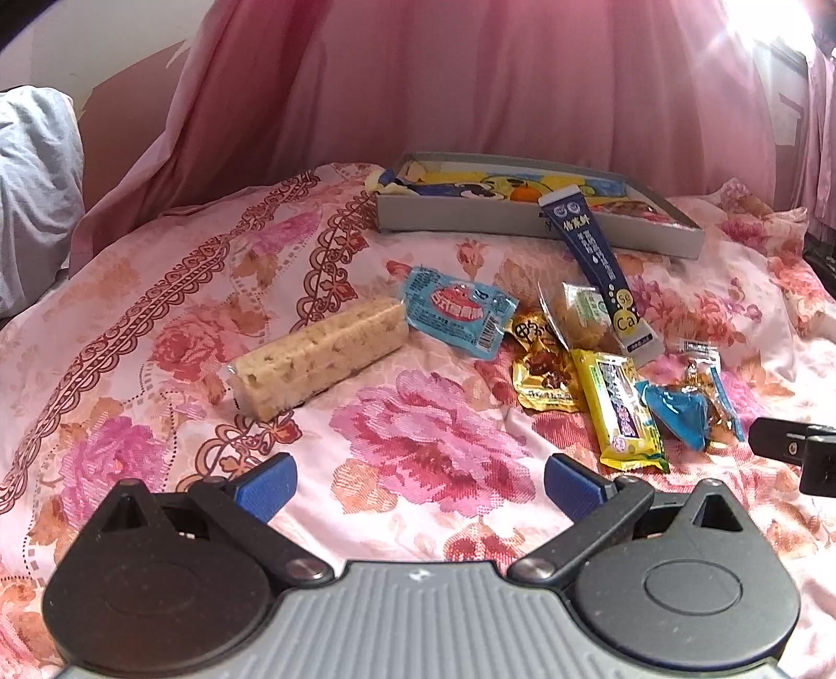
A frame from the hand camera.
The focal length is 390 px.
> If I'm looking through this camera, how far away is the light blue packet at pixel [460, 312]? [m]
About 0.297 m.
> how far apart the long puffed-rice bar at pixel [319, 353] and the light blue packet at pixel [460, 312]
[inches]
roughly 4.6 in
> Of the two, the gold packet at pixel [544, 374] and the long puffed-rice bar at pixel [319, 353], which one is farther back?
My answer is the gold packet.
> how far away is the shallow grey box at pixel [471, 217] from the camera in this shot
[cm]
It's about 34.1 cm away.
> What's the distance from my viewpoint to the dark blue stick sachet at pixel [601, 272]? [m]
Estimated at 0.301 m.
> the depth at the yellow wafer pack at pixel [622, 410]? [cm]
It's 23.6 cm away.
